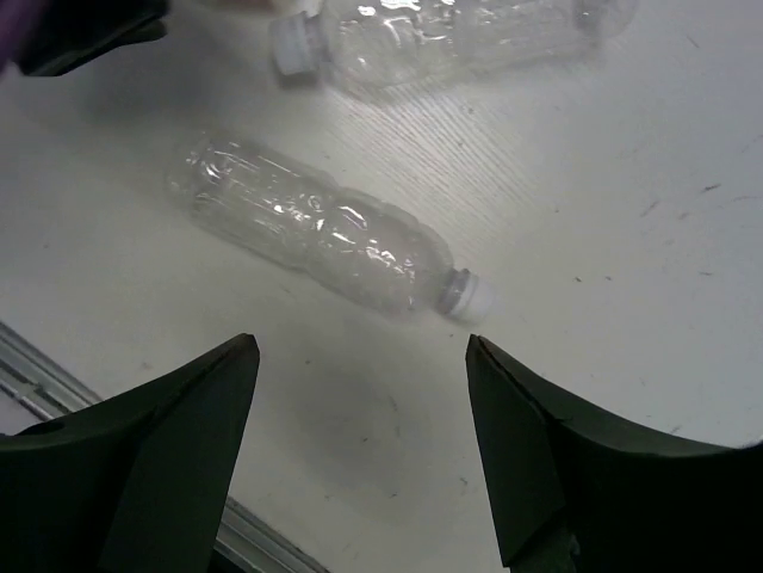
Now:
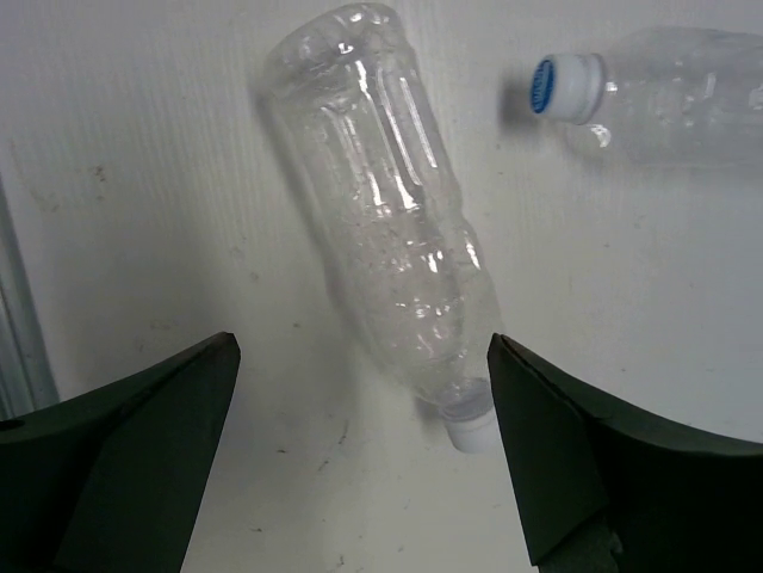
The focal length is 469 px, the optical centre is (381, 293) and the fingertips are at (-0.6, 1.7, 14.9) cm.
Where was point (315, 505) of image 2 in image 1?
[414, 458]
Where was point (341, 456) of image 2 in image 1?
[402, 417]
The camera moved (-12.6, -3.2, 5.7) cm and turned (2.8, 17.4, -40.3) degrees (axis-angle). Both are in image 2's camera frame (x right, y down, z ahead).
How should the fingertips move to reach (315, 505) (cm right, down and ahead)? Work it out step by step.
In image 1: (414, 458)
Lens distortion: small
With the camera's turn undone = (414, 458) rotated by (-2.8, -17.4, 40.3) degrees = (146, 423)
Shift in x = 146 − 315 = -169 px
Pixels from centre = 146 − 381 = -235 px
Depth = (focal length × move right − pixels from centre × move ahead) / shift = (469 × (-12.6) − (-235) × 5.7) / (-169) = (-5909.4 − (-1339.5)) / (-169) = -4569.9 / (-169) = 27.0 cm
Right of the camera = (x − centre x) × depth / focal length = (315 − 381) × 27.0 / 469 = -3.8 cm
Down from the camera = (y − centre y) × depth / focal length = (505 − 293) × 27.0 / 469 = 12.2 cm
Offset = (right, down, depth) − fingertips = (-3.8, 12.2, 27.0) − (-0.6, 1.7, 14.9) = (-3.2, 10.5, 12.1) cm
Would the fingertips close on that exact spot? no
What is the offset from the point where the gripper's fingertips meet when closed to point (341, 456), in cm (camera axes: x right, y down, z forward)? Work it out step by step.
In image 1: (402, 417)
Lens distortion: small
With the camera's turn undone = (402, 417) rotated by (-2.8, -17.4, 40.3) degrees = (166, 381)
Shift in x = 166 − 341 = -175 px
Pixels from centre = 166 − 381 = -215 px
Depth = (focal length × move right − pixels from centre × move ahead) / shift = (469 × (-12.6) − (-215) × 5.7) / (-175) = (-5909.4 − (-1225.5)) / (-175) = -4683.9 / (-175) = 26.8 cm
Right of the camera = (x − centre x) × depth / focal length = (341 − 381) × 26.8 / 469 = -2.3 cm
Down from the camera = (y − centre y) × depth / focal length = (456 − 293) × 26.8 / 469 = 9.3 cm
Offset = (right, down, depth) − fingertips = (-2.3, 9.3, 26.8) − (-0.6, 1.7, 14.9) = (-1.7, 7.6, 11.9) cm
Would the fingertips close on that exact spot? no
